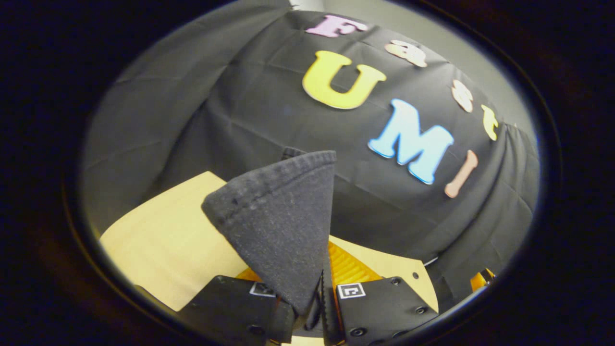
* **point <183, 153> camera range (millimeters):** 804
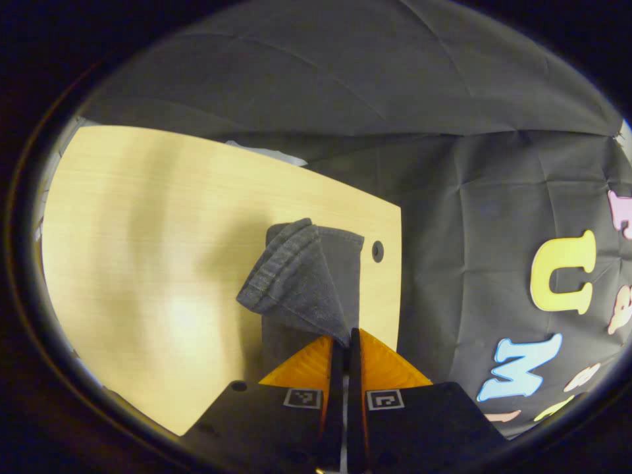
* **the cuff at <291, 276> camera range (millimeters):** 147
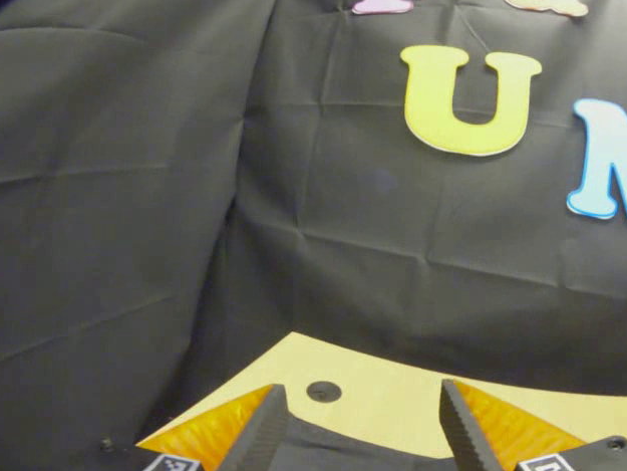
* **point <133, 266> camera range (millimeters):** 867
